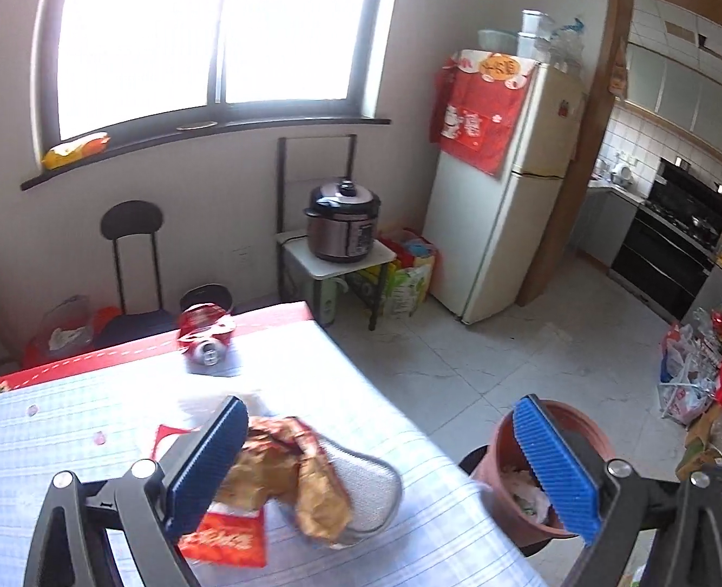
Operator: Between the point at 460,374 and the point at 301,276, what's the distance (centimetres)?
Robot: 85
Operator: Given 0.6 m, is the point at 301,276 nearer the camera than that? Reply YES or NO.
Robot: NO
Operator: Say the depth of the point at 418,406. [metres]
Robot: 1.31
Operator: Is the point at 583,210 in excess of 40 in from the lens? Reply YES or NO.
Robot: YES
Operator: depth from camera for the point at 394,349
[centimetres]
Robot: 156
